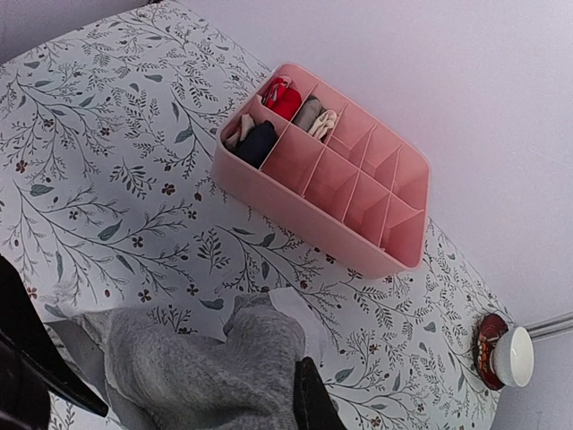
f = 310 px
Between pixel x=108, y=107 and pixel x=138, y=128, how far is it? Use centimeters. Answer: 6.2 cm
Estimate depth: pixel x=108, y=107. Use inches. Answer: Maybe 14.6 in.
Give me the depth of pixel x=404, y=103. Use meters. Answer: Roughly 0.458 m.
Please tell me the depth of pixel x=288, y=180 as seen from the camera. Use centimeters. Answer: 43.1 cm, roughly.
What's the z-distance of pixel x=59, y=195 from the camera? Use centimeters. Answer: Depth: 29.5 cm.
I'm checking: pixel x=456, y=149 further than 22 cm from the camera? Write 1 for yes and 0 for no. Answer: 1
